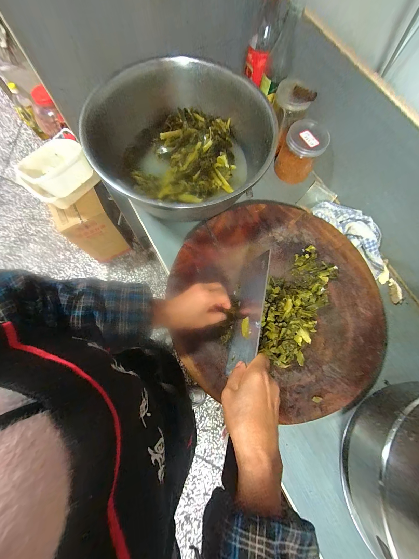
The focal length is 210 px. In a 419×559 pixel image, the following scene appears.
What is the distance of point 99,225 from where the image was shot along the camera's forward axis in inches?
37.28

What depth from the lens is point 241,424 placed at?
22.8 centimetres

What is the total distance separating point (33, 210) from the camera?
1.15m

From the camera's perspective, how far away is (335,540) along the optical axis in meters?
0.35

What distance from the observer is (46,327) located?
245 millimetres

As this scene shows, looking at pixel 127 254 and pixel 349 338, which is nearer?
pixel 349 338

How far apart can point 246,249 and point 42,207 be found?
4.232 feet

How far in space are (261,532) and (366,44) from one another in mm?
726

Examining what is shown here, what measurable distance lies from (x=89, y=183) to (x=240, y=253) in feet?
2.45

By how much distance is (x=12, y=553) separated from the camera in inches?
3.14

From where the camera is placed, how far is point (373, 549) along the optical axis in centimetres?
34.1

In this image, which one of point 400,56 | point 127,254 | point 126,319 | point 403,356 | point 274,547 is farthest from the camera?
point 127,254

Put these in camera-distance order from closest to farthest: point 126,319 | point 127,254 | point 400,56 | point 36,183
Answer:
1. point 126,319
2. point 400,56
3. point 36,183
4. point 127,254

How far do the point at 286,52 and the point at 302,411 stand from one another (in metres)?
0.70

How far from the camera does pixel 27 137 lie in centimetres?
121.3

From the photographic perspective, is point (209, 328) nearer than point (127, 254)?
Yes

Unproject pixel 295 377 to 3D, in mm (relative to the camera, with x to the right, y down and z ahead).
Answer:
(161, 182, 390)

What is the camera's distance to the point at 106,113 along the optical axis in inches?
20.07

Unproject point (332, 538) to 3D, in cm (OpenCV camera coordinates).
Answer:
(20.7, 43.7, 35.4)

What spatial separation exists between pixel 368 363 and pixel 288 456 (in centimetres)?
22.9

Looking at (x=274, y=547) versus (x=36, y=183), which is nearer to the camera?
(x=274, y=547)

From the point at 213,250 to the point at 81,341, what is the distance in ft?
0.95

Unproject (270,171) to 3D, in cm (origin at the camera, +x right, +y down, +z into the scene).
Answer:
(15.6, -27.9, 53.9)
